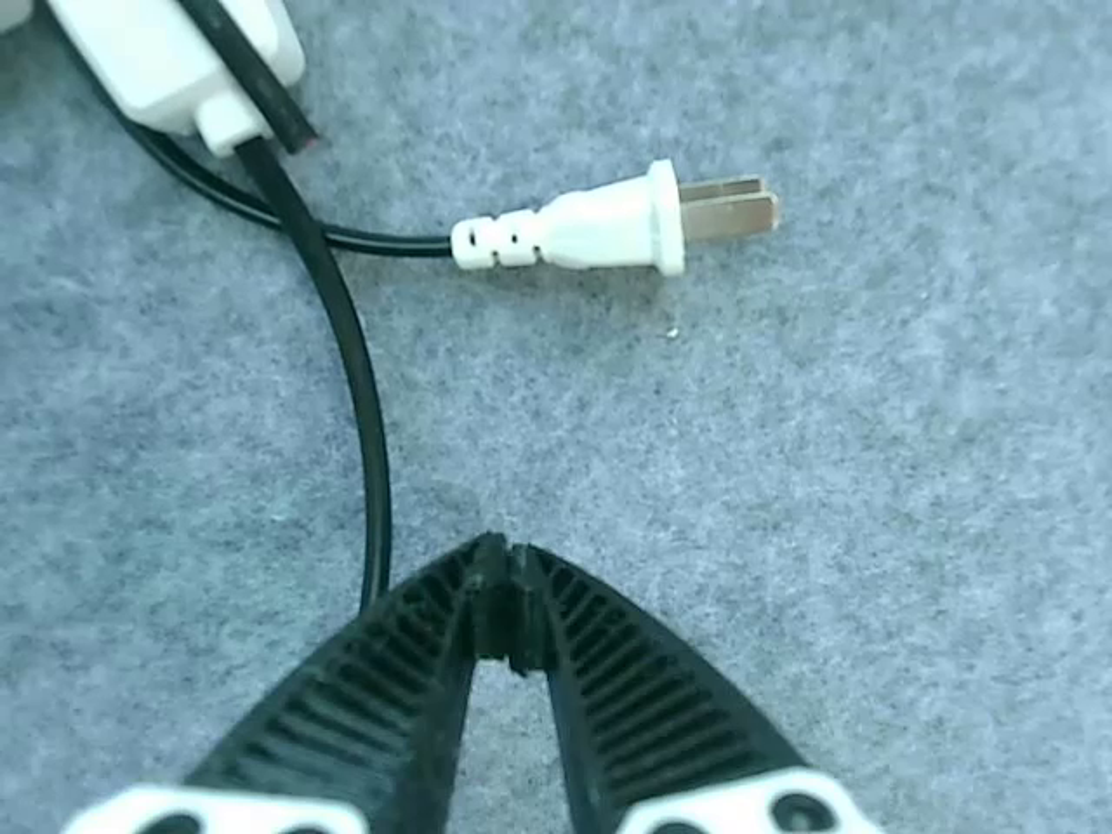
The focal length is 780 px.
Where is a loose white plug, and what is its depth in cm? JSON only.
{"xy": [600, 226], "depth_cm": 13.0}
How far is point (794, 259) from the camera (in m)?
0.15
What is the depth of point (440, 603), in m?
0.11
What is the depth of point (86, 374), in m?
0.15
